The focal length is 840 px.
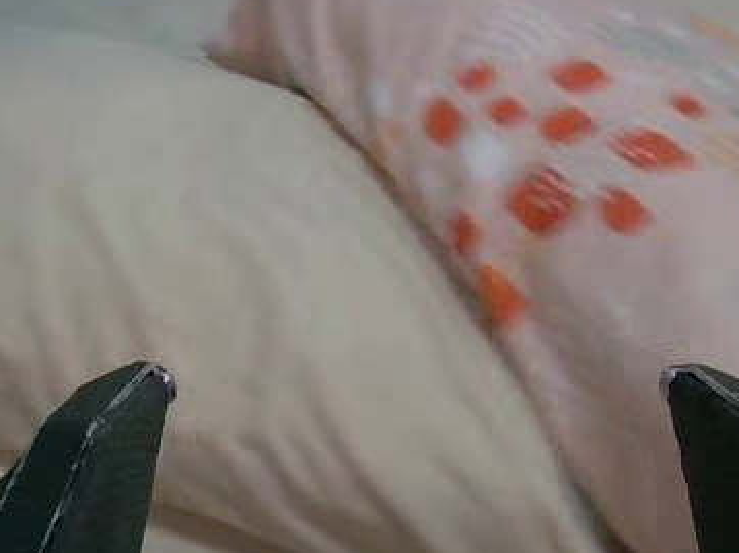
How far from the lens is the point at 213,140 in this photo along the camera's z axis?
0.526 m

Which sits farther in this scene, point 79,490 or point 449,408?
point 449,408

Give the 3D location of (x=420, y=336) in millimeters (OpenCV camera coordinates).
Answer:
(26, 31, 430)

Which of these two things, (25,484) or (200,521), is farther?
(200,521)

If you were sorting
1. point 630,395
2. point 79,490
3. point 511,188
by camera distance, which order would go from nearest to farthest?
point 79,490
point 630,395
point 511,188

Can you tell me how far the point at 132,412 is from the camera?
0.097 m

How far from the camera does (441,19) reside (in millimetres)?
534

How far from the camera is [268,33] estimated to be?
663mm

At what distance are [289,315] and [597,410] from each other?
161 millimetres

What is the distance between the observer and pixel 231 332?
435 mm

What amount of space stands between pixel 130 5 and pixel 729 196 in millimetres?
728

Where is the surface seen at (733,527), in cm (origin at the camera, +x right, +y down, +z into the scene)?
(4.0, 2.8, 9.3)

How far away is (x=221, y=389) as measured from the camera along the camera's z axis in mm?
425

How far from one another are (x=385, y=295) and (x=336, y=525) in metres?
0.121

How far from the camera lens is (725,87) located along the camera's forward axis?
488 mm

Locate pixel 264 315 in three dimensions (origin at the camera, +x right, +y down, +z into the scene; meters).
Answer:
(-0.055, 0.021, 0.437)

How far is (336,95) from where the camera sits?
0.569 metres

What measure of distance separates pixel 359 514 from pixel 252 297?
0.125 meters

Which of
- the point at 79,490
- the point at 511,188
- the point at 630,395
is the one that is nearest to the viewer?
the point at 79,490

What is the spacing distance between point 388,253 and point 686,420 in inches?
14.30

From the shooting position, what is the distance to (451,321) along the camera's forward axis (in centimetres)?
43.8

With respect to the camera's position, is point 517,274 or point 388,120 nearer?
point 517,274

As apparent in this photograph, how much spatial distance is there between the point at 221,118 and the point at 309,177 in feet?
0.267
